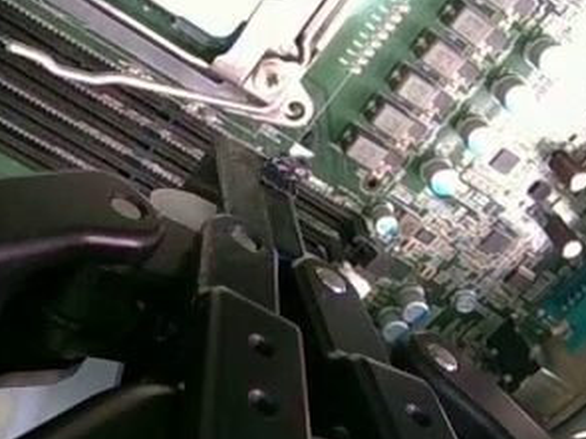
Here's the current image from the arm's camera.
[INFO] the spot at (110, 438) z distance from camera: 8 centimetres.
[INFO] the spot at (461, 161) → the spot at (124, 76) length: 10 centimetres.
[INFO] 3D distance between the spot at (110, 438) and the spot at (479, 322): 20 centimetres.
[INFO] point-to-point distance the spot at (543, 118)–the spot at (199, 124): 9 centimetres.
